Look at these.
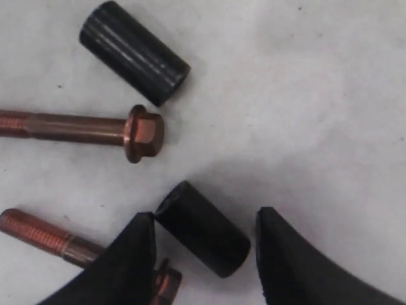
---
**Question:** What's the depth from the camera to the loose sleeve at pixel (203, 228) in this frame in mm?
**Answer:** 115 mm

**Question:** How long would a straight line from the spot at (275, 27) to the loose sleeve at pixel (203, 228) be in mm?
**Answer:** 75 mm

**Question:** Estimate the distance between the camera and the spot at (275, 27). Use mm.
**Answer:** 110 mm

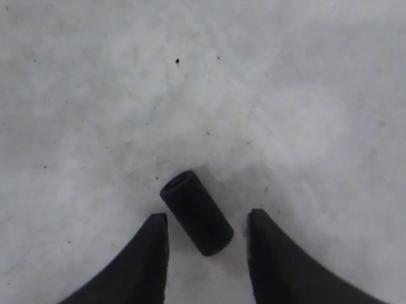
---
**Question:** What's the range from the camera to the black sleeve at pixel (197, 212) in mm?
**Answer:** 131 mm

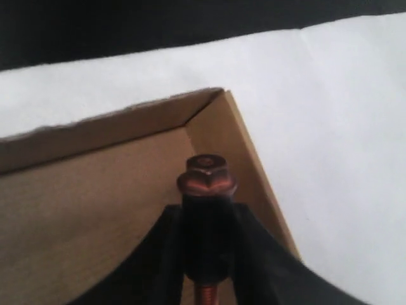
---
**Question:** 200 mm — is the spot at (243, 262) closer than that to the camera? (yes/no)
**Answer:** Yes

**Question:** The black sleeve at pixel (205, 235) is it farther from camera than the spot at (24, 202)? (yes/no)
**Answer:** No

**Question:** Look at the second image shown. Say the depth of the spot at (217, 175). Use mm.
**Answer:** 144 mm

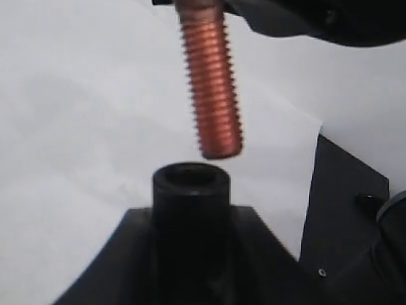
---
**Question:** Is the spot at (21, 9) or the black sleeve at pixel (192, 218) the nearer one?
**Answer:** The black sleeve at pixel (192, 218)

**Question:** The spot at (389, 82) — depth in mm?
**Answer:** 594 mm

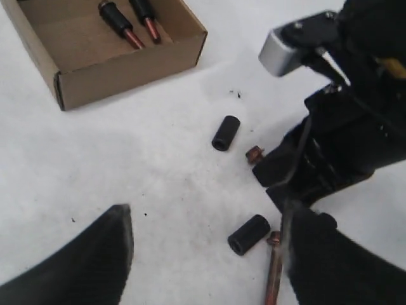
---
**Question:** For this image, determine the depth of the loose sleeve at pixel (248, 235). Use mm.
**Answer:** 245 mm

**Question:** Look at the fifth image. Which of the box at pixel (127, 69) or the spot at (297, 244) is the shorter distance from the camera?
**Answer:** The spot at (297, 244)

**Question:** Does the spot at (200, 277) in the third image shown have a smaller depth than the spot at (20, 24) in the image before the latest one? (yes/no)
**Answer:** Yes

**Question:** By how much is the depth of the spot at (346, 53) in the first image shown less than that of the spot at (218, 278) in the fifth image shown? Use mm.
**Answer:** 127 mm

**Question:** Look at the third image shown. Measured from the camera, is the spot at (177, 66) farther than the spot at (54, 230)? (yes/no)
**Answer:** Yes

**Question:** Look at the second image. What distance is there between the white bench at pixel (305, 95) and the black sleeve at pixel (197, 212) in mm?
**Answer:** 68 mm

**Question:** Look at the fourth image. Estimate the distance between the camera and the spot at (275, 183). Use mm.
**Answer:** 543 mm

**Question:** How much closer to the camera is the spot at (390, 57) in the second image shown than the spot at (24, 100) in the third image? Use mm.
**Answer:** 21 mm

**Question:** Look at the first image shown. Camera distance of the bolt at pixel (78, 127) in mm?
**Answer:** 114 mm

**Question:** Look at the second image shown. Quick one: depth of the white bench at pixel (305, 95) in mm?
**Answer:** 135 mm

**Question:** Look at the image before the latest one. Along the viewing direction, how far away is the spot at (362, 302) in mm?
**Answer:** 349 mm

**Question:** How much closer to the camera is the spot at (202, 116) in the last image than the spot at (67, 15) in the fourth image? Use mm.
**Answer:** 291 mm

